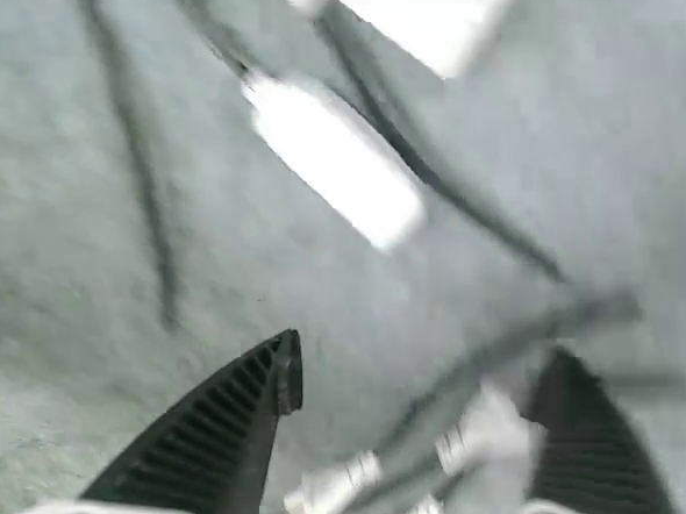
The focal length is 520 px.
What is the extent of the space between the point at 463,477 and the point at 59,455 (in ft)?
0.629

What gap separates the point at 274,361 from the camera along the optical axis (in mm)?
117

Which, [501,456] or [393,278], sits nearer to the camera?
[393,278]

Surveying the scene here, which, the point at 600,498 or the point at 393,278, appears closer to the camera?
the point at 600,498

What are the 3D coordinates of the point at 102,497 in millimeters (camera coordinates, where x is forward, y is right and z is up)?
(77, -35, -35)

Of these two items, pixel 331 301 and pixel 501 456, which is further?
pixel 501 456

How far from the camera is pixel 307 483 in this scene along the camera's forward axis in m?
0.250

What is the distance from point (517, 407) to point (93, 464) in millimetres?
200

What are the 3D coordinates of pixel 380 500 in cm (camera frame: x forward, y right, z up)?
(25.4, 1.8, -11.9)

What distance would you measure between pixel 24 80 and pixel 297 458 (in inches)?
7.40

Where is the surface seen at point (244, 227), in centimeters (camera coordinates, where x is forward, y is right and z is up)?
(19.7, -3.7, 1.1)

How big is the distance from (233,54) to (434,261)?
0.102m

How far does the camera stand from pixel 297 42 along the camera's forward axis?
171 mm

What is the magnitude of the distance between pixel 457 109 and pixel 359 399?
0.127 meters

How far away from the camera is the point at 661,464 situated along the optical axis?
0.241 m

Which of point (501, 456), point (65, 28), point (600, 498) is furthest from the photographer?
point (501, 456)

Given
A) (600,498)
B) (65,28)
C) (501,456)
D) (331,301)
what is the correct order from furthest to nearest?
(501,456) → (331,301) → (65,28) → (600,498)

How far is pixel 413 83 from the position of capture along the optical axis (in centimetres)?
17.5

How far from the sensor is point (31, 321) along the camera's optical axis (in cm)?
21.8

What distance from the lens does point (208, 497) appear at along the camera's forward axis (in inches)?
3.24

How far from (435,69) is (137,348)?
0.161m

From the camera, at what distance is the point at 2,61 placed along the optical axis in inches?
6.91

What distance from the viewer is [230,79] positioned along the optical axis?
0.176m
